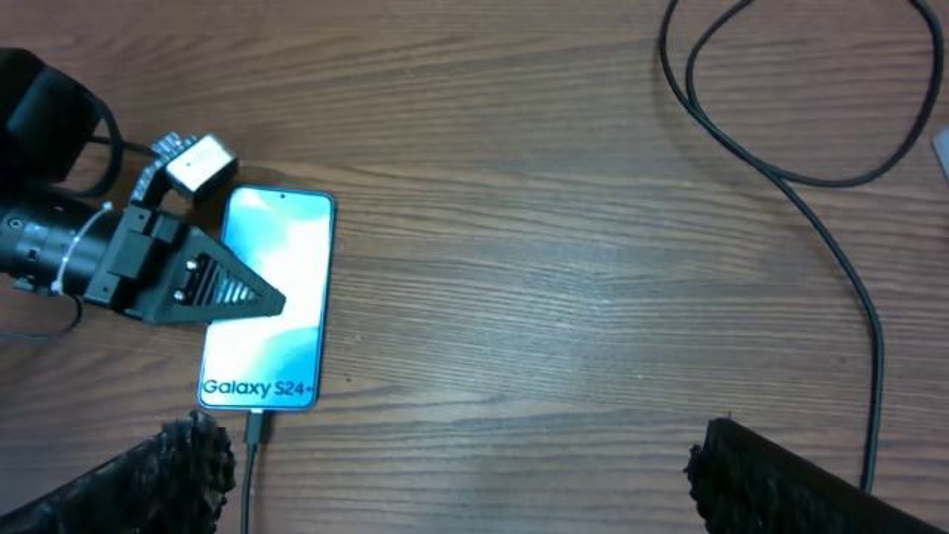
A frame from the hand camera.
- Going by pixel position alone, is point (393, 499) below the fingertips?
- Yes.
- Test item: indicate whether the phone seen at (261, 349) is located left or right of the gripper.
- Left.
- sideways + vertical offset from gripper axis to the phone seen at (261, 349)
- 0.147 m left and 0.121 m down.
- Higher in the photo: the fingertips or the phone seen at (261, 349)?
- The phone seen at (261, 349).
